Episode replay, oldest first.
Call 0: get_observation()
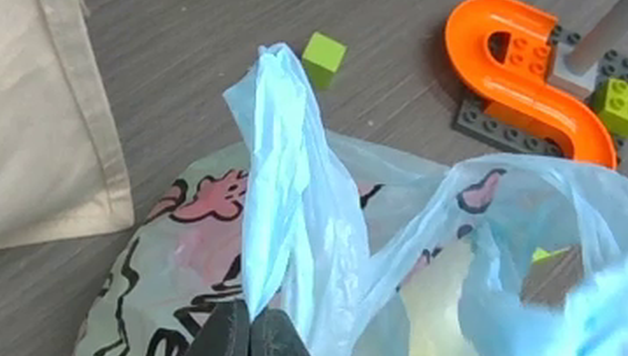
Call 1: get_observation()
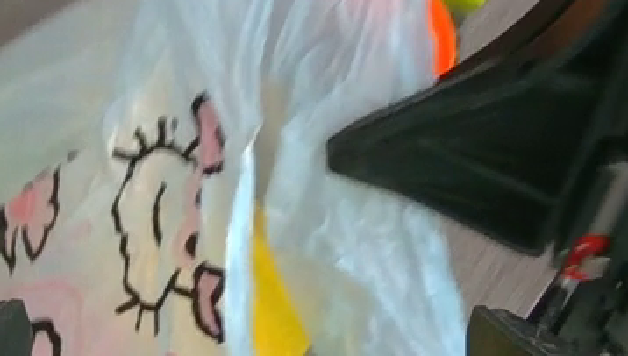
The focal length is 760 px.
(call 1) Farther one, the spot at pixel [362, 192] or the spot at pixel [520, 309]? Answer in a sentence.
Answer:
It's the spot at pixel [520, 309].
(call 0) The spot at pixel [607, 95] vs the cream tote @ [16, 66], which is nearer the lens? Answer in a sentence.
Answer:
Pretty sure it's the cream tote @ [16, 66].
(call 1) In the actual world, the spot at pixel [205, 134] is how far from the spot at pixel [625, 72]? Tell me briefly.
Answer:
About 11cm.
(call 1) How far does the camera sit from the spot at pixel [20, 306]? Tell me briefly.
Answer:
Around 14cm.
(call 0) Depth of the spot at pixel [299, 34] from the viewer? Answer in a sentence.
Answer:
That's 55cm.
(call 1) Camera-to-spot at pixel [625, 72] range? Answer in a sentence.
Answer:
The depth is 21cm.
